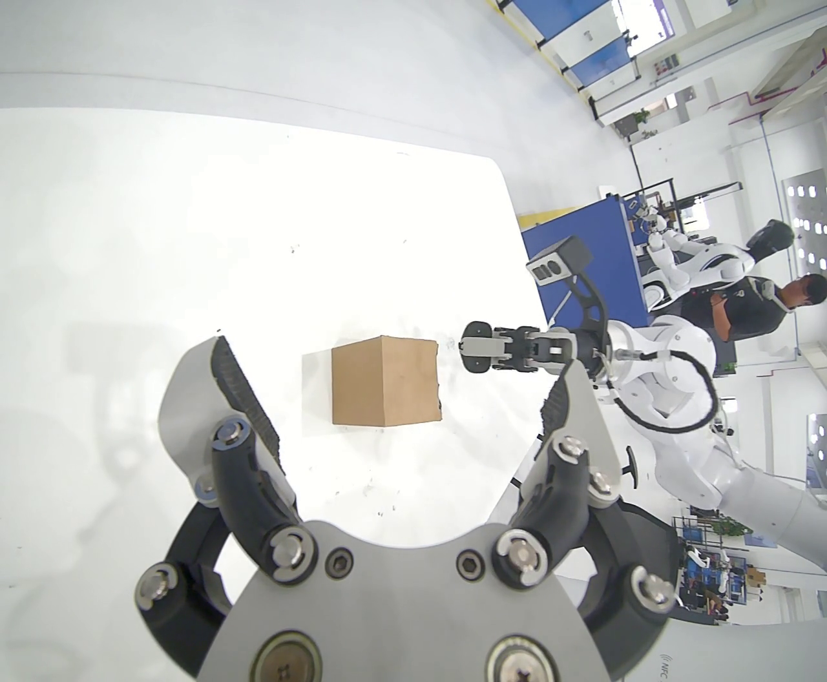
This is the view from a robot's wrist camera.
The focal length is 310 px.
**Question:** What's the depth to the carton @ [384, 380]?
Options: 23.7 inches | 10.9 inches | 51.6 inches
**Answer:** 10.9 inches

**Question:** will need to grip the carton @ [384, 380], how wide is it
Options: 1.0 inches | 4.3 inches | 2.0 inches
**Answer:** 4.3 inches

